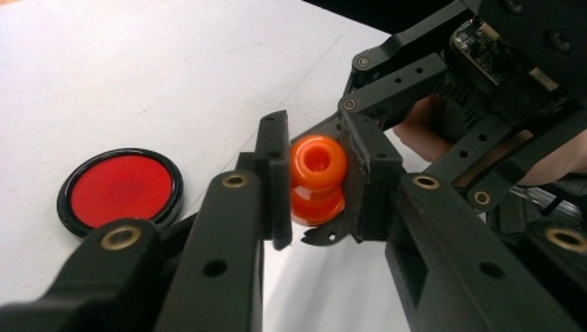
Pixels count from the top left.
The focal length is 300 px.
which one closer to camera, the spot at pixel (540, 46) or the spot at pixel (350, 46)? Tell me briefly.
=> It looks like the spot at pixel (540, 46) is nearer.
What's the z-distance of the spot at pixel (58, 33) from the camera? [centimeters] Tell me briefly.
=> The depth is 28.6 centimetres.
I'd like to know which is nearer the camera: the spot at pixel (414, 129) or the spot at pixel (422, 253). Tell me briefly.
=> The spot at pixel (422, 253) is closer.
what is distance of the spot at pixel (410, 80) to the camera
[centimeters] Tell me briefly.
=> Somewhere near 12.9 centimetres.
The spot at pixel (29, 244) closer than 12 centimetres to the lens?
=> no
